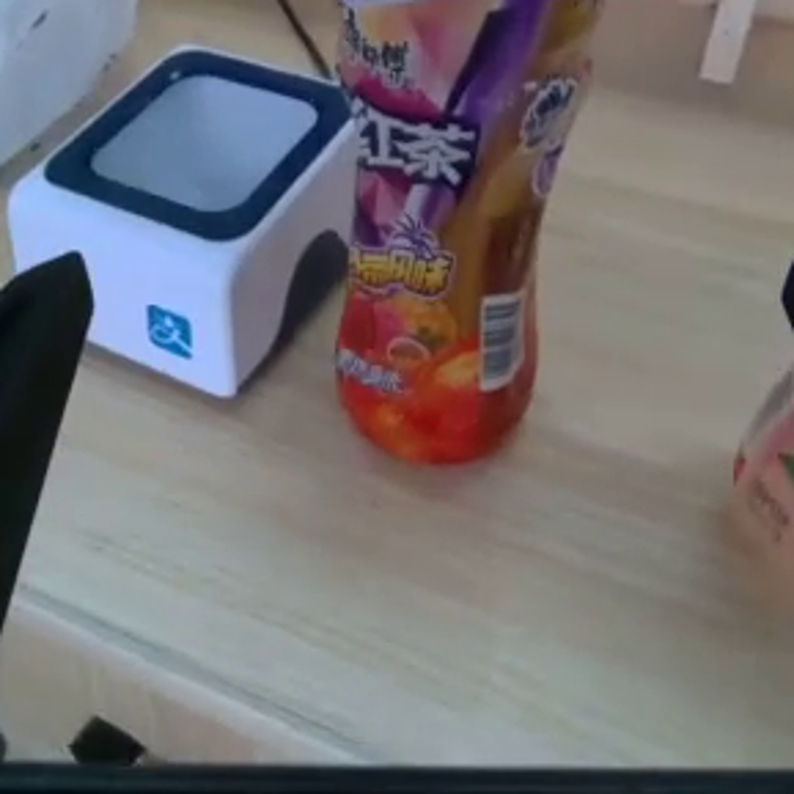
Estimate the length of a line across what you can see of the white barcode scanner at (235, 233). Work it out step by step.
Physical size ≈ 11.0 cm
Opposite edges: (103, 110), (314, 307)
Size in pixels = sqrt((314 - 103)^2 + (307 - 110)^2) = 289 px
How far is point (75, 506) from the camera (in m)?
0.29
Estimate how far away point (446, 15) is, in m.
0.19
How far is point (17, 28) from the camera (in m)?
0.38
